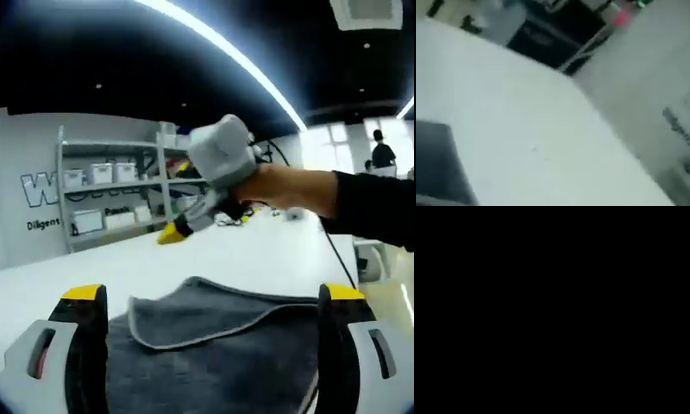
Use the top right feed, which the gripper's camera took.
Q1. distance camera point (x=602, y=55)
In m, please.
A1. I'd say 2.777 meters.

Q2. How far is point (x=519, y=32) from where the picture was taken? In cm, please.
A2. Point (x=519, y=32) sits about 226.0 centimeters away.

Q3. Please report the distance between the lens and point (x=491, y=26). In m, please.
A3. Roughly 2.384 meters from the viewpoint.

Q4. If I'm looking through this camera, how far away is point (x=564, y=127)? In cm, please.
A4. Maybe 67.7 centimeters.

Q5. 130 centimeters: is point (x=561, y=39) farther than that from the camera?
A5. yes

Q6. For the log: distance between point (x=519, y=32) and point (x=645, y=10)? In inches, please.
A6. 61.2 inches or so.

